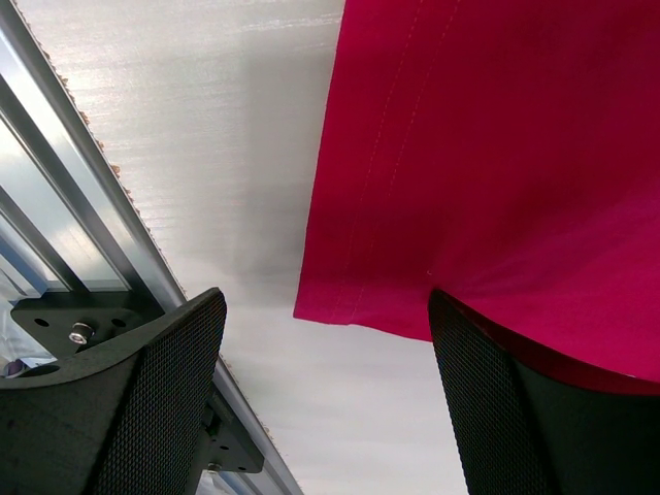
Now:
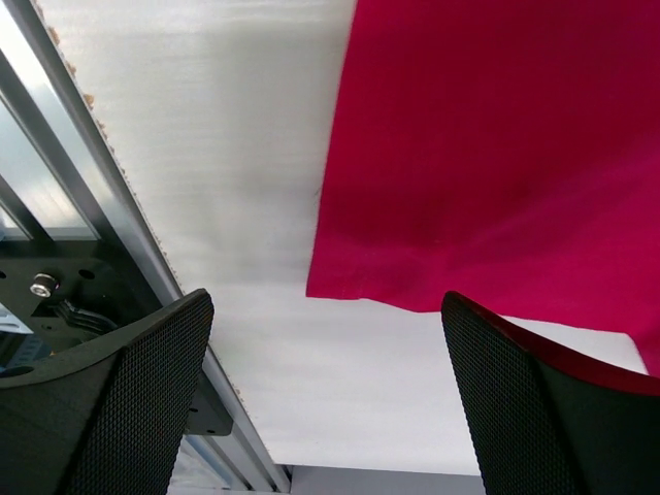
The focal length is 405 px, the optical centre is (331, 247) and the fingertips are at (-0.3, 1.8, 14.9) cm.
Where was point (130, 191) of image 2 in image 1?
[147, 232]
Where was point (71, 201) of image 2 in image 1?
[100, 252]
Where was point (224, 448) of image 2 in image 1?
[258, 485]
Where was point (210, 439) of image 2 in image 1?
[245, 477]
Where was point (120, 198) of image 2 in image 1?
[139, 241]
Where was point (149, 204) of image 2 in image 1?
[165, 246]
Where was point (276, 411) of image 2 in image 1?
[306, 450]
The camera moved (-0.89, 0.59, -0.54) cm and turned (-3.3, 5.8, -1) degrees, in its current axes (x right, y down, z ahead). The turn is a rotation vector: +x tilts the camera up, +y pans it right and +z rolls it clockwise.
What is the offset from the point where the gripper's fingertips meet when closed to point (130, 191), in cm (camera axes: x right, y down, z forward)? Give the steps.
Match in image 1: (147, 232)
Lens distortion: small
Corrected for the turn = (147, 232) rotated by (3.3, -5.8, 1) degrees = (95, 203)
Shift in x = 95 - 130 = -35 px
Pixels from centre = 95 - 331 = -236 px
Depth = (focal length * move right - pixels from centre * move ahead) / shift = (405 * (-0.89) - (-236) * (-0.54)) / (-35) = (-360.45 - 127.44) / (-35) = -487.89 / (-35) = 13.9 cm
Right of the camera = (x - centre x) * depth / focal length = (130 - 331) * 13.9 / 405 = -6.9 cm
Down from the camera = (y - centre y) * depth / focal length = (191 - 247) * 13.9 / 405 = -1.9 cm
From the fingertips = (right, down, depth) - fingertips = (-6.9, -1.9, 13.9) - (-0.3, 1.8, 14.9) = (-6.6, -3.7, -1.0) cm
Is that point where the fingertips would close? no
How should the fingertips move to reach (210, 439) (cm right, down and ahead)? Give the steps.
Match in image 1: (245, 477)
Lens distortion: small, but there's too little parallax to triangulate reliably
Depth: about 32.2 cm
Right of the camera: about -9.7 cm
Down from the camera: about 15.5 cm
From the fingertips = (right, down, depth) - fingertips = (-9.7, 15.5, 32.2) - (-0.3, 1.8, 14.9) = (-9.4, 13.7, 17.3) cm
Is that point where the fingertips would close? no
